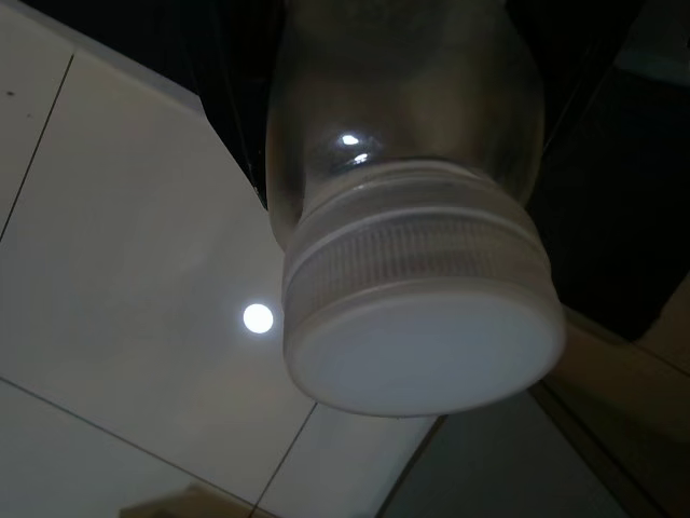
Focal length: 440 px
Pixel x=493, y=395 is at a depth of 7.6 cm.
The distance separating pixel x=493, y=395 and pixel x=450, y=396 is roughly 0.8 cm.
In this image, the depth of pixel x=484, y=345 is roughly 6.6 cm.
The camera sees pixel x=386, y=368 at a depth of 6.9 cm.
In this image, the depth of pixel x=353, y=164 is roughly 6.8 cm.
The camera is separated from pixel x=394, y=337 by 6.3 cm.
